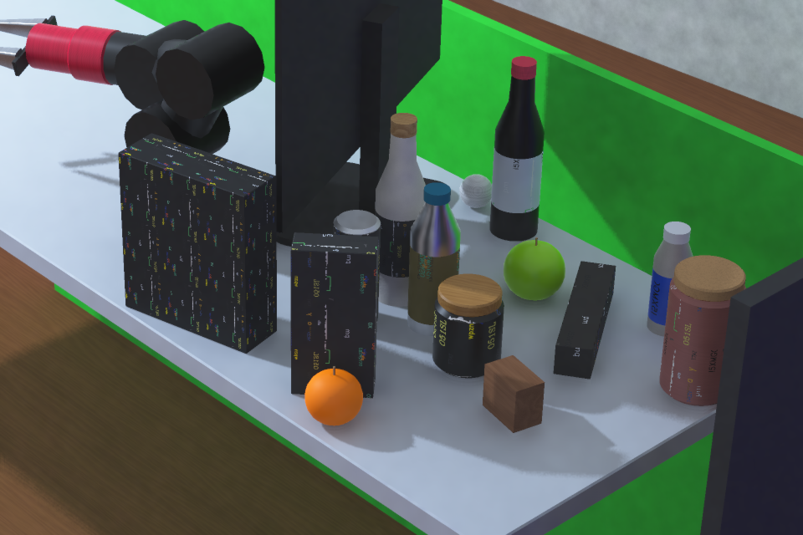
The camera's distance to the block at [513, 394] comes out to 2.2 m.
The estimated distance from the bottle at [518, 159] to the jar at [467, 324] is 0.3 m.
The box at [334, 308] is at a depth of 2.2 m.
The image puts the bottle at [518, 159] at a depth of 2.5 m.
The estimated depth of the jar at [467, 324] from the camera is 2.2 m.
Between pixel [713, 58] and pixel [693, 326], the more distant from the lens is pixel [713, 58].
